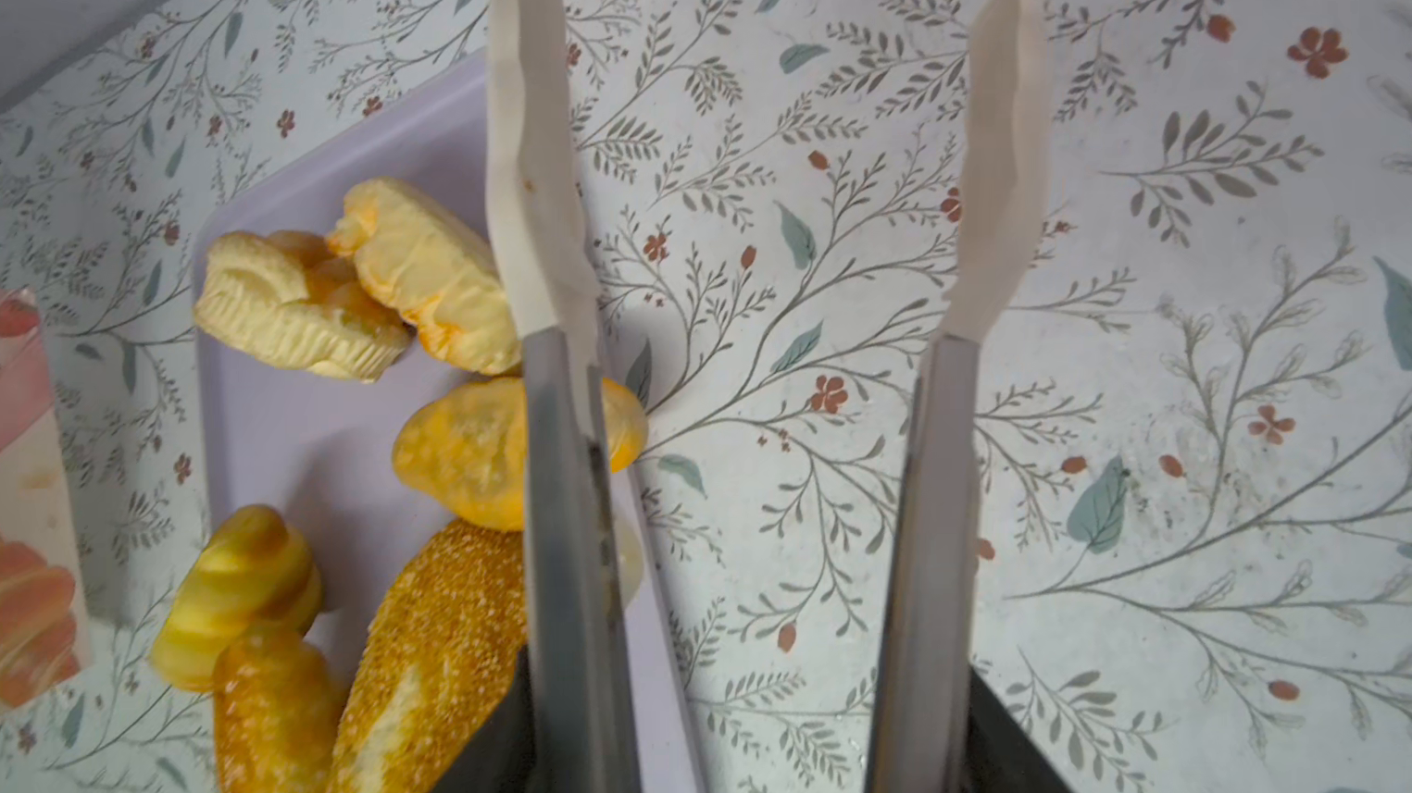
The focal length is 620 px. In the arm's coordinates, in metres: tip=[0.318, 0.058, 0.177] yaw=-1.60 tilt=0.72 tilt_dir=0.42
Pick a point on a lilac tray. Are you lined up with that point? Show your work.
Lilac tray: at (298, 434)
Going straight down, the gripper lands at: (892, 539)
Gap right in the picture ~ -0.330 m
Gap up in the picture ~ 0.040 m
Picture right, in the arm's axes = (cos(yaw), sin(yaw)) = (cos(-1.60), sin(-1.60)) = (-0.029, -1.000)
Picture up, in the arm's axes = (-sin(yaw), cos(yaw)) = (1.000, -0.029)
Move = gap right * picture right + gap up * picture up = -0.330 * (-0.029, -1.000) + 0.040 * (1.000, -0.029) = (0.050, 0.329) m
New position = tip + move = (0.318, 0.058) + (0.050, 0.329) = (0.368, 0.387) m
Distance to move = sqrt(0.050**2 + 0.329**2) = 0.333 m
Lined up (within 0.02 m)? 0.333 >= 0.02, so no
